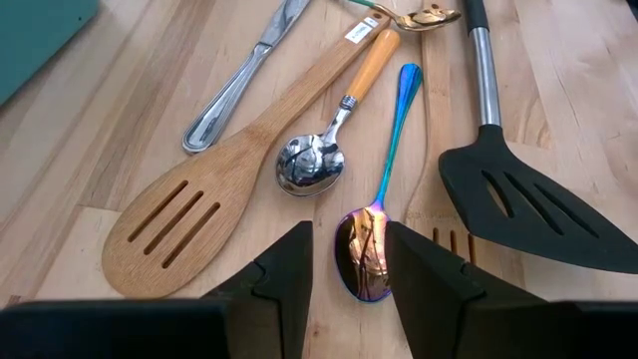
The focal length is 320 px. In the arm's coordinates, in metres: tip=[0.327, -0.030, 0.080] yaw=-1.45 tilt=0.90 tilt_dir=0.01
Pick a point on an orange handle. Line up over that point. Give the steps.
Orange handle: pixel (389, 39)
Where the gripper would land: (319, 292)
Gap right in the picture ~ 0.056 m
Gap up in the picture ~ 0.206 m
Picture right, in the arm's axes = (cos(yaw), sin(yaw)) = (cos(-1.45), sin(-1.45)) = (0.121, -0.993)
Picture up, in the arm's axes = (-sin(yaw), cos(yaw)) = (0.993, 0.121)
Move = gap right * picture right + gap up * picture up = 0.056 * (0.121, -0.993) + 0.206 * (0.993, 0.121) = (0.211, -0.031) m
Goal = tip + move = (0.327, -0.030) + (0.211, -0.031) = (0.538, -0.061) m
Distance to move = sqrt(0.211**2 + (-0.031)**2) = 0.213 m
Lined up before moving (within 0.02 m)? 0.213 >= 0.02, so no
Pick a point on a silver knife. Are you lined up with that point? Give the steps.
Silver knife: pixel (202, 134)
Where the gripper would land: (319, 292)
Gap right in the picture ~ -0.079 m
Gap up in the picture ~ 0.095 m
Picture right, in the arm's axes = (cos(yaw), sin(yaw)) = (cos(-1.45), sin(-1.45)) = (0.121, -0.993)
Picture up, in the arm's axes = (-sin(yaw), cos(yaw)) = (0.993, 0.121)
Move = gap right * picture right + gap up * picture up = -0.079 * (0.121, -0.993) + 0.095 * (0.993, 0.121) = (0.085, 0.090) m
Goal = tip + move = (0.327, -0.030) + (0.085, 0.090) = (0.412, 0.060) m
Distance to move = sqrt(0.085**2 + 0.090**2) = 0.124 m
Lined up (within 0.02 m)? 0.124 >= 0.02, so no
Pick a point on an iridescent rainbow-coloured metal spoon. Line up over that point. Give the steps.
Iridescent rainbow-coloured metal spoon: pixel (360, 253)
Where the gripper would land: (319, 292)
Gap right in the picture ~ 0.019 m
Gap up in the picture ~ 0.016 m
Picture right, in the arm's axes = (cos(yaw), sin(yaw)) = (cos(-1.45), sin(-1.45)) = (0.121, -0.993)
Picture up, in the arm's axes = (-sin(yaw), cos(yaw)) = (0.993, 0.121)
Move = gap right * picture right + gap up * picture up = 0.019 * (0.121, -0.993) + 0.016 * (0.993, 0.121) = (0.018, -0.017) m
Goal = tip + move = (0.327, -0.030) + (0.018, -0.017) = (0.345, -0.047) m
Distance to move = sqrt(0.018**2 + (-0.017)**2) = 0.025 m
Lined up before moving (within 0.02 m)? 0.025 >= 0.02, so no
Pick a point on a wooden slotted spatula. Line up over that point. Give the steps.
Wooden slotted spatula: pixel (171, 230)
Where the gripper would land: (319, 292)
Gap right in the picture ~ -0.083 m
Gap up in the picture ~ 0.027 m
Picture right, in the arm's axes = (cos(yaw), sin(yaw)) = (cos(-1.45), sin(-1.45)) = (0.121, -0.993)
Picture up, in the arm's axes = (-sin(yaw), cos(yaw)) = (0.993, 0.121)
Move = gap right * picture right + gap up * picture up = -0.083 * (0.121, -0.993) + 0.027 * (0.993, 0.121) = (0.017, 0.086) m
Goal = tip + move = (0.327, -0.030) + (0.017, 0.086) = (0.344, 0.056) m
Distance to move = sqrt(0.017**2 + 0.086**2) = 0.088 m
Lined up before moving (within 0.02 m)? 0.088 >= 0.02, so no
